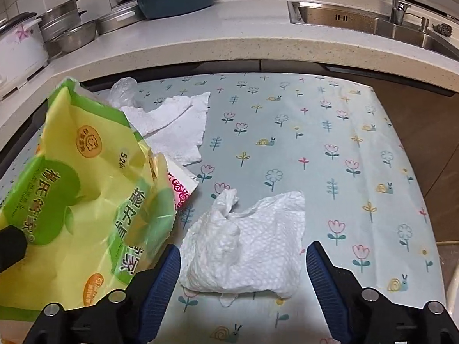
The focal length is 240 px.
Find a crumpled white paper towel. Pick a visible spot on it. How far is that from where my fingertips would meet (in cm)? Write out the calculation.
Where the fingertips would meet: pixel (246, 255), depth: about 12.9 cm
Crumpled white paper towel: pixel (250, 242), depth: about 17.0 cm
Forward = object depth - fingertip depth = 17.0 - 12.9 = 4.1 cm
Right of the fingertips: about 0.4 cm
Down from the fingertips: about 0.2 cm
Distance = sqrt(forward^2 + right^2 + down^2) = sqrt(4.1^2 + 0.4^2 + 0.2^2) = 4.1 cm
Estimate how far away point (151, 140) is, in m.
0.287
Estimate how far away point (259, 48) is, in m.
0.351
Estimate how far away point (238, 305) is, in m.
0.160
